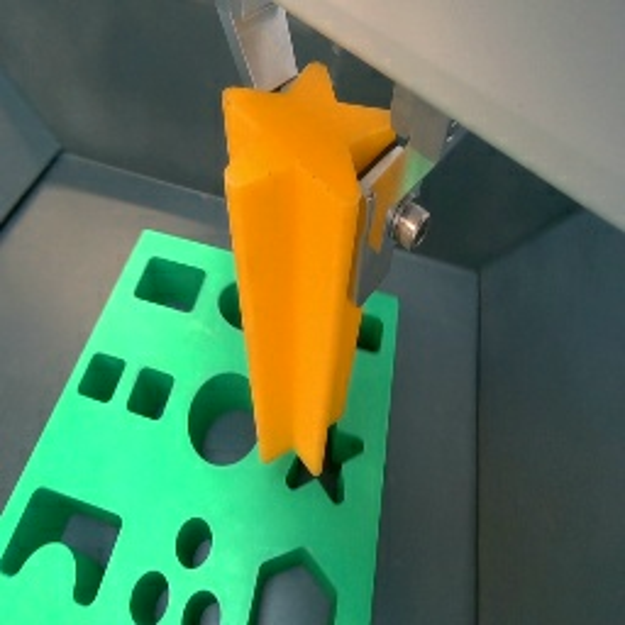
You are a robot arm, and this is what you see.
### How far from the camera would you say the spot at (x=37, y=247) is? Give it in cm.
39 cm

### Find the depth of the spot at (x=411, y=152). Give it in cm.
12 cm

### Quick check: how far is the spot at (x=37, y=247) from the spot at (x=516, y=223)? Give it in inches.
19 in

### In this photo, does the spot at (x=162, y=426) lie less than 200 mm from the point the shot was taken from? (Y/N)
N

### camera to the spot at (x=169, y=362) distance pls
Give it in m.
0.28 m

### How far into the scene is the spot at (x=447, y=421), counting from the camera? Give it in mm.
326 mm

